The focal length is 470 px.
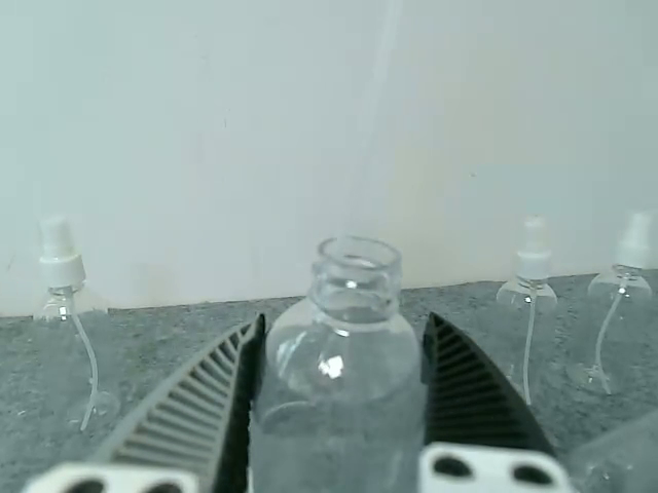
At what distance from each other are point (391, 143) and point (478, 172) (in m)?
0.095

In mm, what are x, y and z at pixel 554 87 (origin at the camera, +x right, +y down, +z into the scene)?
(210, -138, 418)

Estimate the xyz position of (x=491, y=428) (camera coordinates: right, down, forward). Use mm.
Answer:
(30, 32, 81)

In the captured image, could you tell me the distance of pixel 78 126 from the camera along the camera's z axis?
0.362 meters

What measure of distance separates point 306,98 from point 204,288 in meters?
0.202

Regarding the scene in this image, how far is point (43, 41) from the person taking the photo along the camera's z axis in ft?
1.086

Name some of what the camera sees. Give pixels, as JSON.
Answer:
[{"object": "open-mouthed bottle", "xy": [354, 276]}]

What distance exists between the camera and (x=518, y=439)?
78 mm

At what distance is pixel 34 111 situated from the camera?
1.151ft

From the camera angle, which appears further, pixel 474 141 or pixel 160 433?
pixel 474 141

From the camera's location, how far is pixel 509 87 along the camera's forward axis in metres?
0.410

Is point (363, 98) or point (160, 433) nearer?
point (160, 433)

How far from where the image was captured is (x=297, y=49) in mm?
363

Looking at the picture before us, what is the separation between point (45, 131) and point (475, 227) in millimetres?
393

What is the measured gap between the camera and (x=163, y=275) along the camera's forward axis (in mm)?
435

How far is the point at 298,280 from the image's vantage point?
466 millimetres

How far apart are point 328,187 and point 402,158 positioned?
0.072 metres
